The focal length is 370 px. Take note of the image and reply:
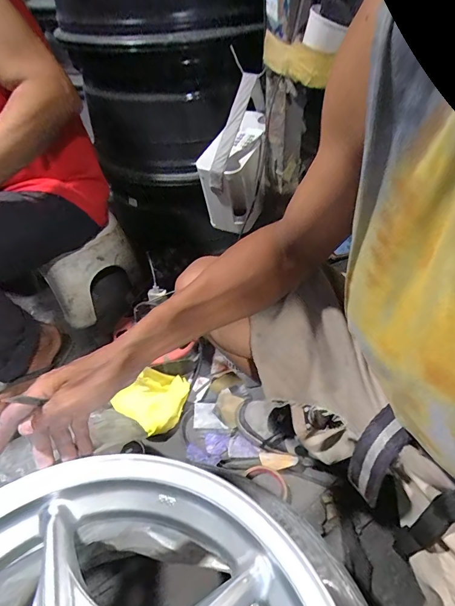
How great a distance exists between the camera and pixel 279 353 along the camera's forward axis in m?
0.497

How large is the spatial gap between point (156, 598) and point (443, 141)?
701mm

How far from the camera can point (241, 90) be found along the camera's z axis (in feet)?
2.168

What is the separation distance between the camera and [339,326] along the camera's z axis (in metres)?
0.454

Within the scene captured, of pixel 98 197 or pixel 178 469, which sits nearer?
pixel 178 469

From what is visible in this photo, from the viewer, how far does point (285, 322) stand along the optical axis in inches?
18.80

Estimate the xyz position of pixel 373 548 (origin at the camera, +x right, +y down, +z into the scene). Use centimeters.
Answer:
(23.2, 39.2, 58.6)

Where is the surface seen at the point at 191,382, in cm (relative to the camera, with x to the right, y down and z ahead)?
(-8.1, 17.9, 82.6)

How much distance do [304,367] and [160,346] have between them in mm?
206

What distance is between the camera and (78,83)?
3.307 ft

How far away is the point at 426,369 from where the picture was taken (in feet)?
0.890

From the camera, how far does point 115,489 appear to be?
37.9 centimetres

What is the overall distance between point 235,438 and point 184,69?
30.05 inches

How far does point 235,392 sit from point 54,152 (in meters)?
0.597

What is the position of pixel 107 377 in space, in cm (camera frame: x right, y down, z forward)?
(-11.9, 7.4, 36.4)

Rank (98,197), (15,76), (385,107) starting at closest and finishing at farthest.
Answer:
(385,107)
(15,76)
(98,197)

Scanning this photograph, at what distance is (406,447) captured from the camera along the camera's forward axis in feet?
1.180

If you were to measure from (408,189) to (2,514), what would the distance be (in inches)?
17.59

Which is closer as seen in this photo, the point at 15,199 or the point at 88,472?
the point at 88,472

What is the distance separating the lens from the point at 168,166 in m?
0.852

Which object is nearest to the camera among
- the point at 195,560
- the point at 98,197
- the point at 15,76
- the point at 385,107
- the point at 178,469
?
the point at 385,107

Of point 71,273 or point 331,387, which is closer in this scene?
point 331,387

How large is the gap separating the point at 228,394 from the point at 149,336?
0.455 m
